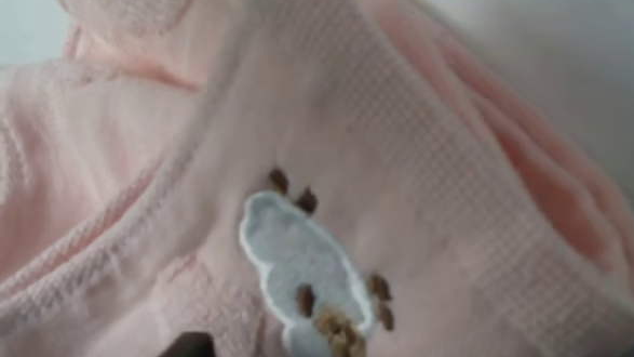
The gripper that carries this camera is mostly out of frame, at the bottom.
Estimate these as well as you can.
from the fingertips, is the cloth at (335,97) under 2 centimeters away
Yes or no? No
